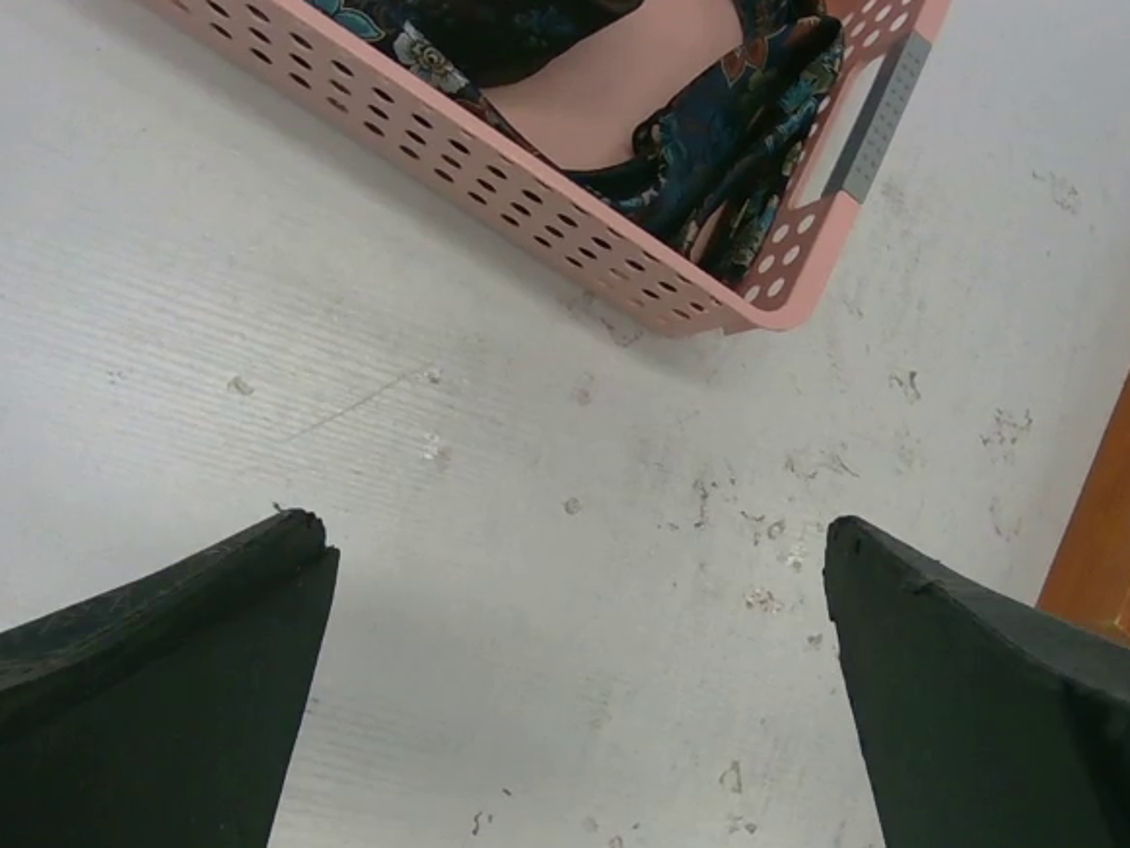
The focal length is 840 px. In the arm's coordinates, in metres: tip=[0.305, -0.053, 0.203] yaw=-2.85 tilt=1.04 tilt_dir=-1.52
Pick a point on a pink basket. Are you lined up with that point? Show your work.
Pink basket: pixel (424, 133)
Going straight down, the gripper lands at: (402, 525)
Offset right in the picture ≈ -0.005 m (measured in the arm's xy plane; from this camera angle, the point appears right of the landing spot)
Offset up in the picture ≈ 0.135 m
Picture right, in the arm's axes = (cos(yaw), sin(yaw)) = (cos(-2.85), sin(-2.85)) = (-0.958, -0.287)
Picture up, in the arm's axes = (-sin(yaw), cos(yaw)) = (0.287, -0.958)
Move = offset right * picture right + offset up * picture up = -0.005 * (-0.958, -0.287) + 0.135 * (0.287, -0.958) = (0.044, -0.128) m
Goal = tip + move = (0.305, -0.053) + (0.044, -0.128) = (0.349, -0.181) m
Length of the move = sqrt(0.044^2 + (-0.128)^2) = 0.135 m
Lined up (within 0.02 m)? 0.135 >= 0.02, so no
